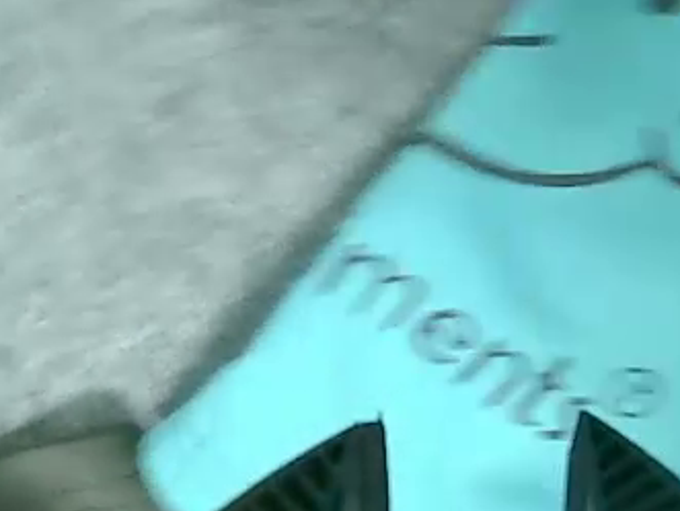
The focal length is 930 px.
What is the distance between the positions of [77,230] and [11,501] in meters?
0.065

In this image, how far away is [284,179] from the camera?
202mm

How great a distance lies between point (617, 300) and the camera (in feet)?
0.643

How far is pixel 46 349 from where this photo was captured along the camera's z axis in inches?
8.74

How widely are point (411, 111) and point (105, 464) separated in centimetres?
10.6

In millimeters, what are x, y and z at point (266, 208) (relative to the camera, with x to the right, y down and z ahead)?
(-16, -10, 204)

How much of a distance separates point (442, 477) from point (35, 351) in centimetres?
9.8

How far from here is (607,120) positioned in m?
0.187

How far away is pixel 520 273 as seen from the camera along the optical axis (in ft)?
0.649

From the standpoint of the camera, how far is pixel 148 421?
0.730 feet

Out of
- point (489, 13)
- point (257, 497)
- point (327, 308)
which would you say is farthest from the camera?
point (327, 308)

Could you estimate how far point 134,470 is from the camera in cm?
21.8

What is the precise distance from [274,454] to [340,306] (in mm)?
40

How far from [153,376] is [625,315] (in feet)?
0.356

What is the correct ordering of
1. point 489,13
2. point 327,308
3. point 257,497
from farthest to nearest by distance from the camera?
1. point 327,308
2. point 489,13
3. point 257,497

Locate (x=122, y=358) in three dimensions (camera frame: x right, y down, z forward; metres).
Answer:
(-0.050, 0.024, 0.219)

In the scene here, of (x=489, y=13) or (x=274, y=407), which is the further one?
(x=274, y=407)

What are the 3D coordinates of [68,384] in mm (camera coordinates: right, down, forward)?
(-63, 30, 223)

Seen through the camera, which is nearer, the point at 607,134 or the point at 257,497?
the point at 257,497

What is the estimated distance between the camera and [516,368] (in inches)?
8.02

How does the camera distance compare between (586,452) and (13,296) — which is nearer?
(586,452)

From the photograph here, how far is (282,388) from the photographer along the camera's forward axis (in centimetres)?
21.3
